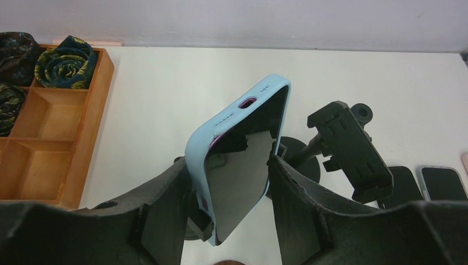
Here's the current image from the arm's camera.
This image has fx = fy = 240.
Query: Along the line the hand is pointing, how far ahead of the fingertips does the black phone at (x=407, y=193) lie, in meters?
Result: That'd be 0.088 m.
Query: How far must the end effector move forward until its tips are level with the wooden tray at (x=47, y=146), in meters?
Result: 0.123 m ahead.
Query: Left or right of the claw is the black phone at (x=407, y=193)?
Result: My answer: right.
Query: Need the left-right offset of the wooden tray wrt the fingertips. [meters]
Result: Approximately 0.271 m left.
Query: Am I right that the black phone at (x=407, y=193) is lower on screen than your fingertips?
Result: Yes.
